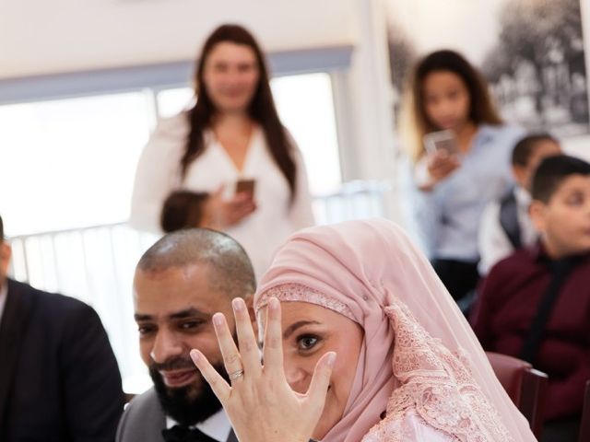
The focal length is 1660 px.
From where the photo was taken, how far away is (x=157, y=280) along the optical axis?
3587mm

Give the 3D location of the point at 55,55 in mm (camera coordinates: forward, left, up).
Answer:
(9405, 1352, 935)

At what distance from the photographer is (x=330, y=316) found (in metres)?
2.79

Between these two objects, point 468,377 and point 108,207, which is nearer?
point 468,377

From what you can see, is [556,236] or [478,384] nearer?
[478,384]

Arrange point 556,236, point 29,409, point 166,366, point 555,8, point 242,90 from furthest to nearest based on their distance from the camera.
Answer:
point 555,8 → point 242,90 → point 556,236 → point 29,409 → point 166,366

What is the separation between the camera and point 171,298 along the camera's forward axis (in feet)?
11.6

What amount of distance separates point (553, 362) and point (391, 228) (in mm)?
2311

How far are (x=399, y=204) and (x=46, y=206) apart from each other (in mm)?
2170

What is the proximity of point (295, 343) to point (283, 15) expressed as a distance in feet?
23.9

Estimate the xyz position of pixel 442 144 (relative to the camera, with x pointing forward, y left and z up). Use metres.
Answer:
(7.11, -0.63, 0.33)

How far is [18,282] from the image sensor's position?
14.3ft

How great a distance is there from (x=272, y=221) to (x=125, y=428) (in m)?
2.64

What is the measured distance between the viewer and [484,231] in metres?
7.63

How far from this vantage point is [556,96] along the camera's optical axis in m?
8.79

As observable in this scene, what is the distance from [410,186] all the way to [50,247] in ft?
8.70

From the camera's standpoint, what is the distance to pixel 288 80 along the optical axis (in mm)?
10278

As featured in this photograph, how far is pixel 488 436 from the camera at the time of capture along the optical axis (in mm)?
2641

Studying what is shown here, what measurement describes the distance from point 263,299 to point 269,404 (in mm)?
495

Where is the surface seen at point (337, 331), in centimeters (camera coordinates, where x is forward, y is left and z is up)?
(279, -7, -19)

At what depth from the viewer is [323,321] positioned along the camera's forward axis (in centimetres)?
279

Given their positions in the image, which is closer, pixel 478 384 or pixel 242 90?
pixel 478 384

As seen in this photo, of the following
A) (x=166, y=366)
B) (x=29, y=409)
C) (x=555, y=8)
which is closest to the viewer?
(x=166, y=366)
